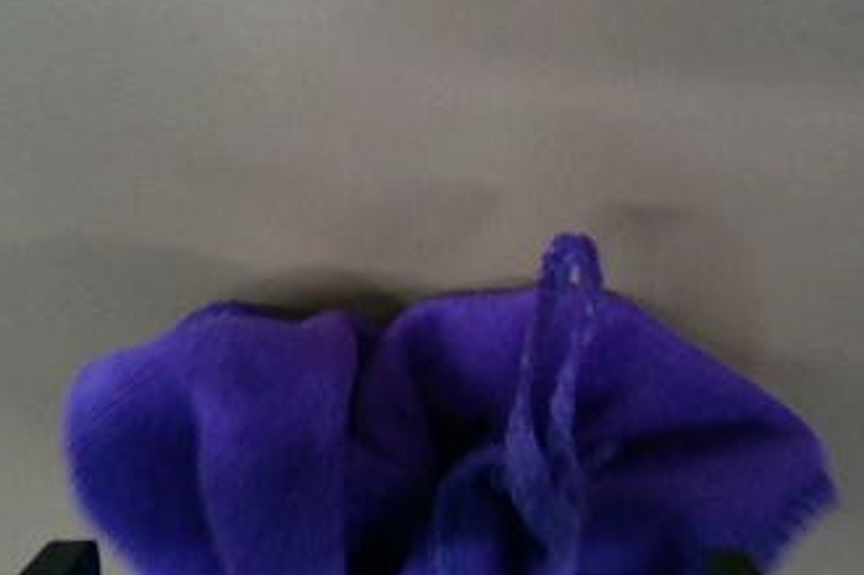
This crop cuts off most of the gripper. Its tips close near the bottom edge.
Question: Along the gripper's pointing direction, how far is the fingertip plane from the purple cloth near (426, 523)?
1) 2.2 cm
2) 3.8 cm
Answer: 1

